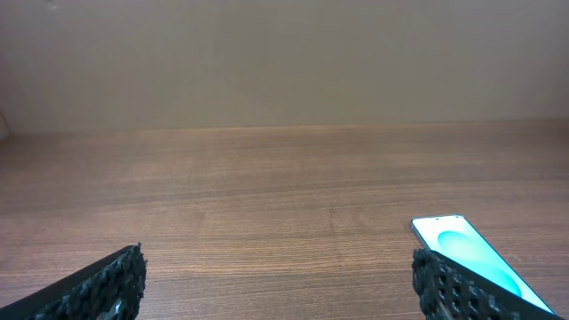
(1) What's the remaining forward stroke to the phone at column 445, row 232, in cm?
Solution: 19 cm
(2) how far left-right is the phone at column 445, row 232 relative to the hand
In cm, please.
Solution: right: 19 cm
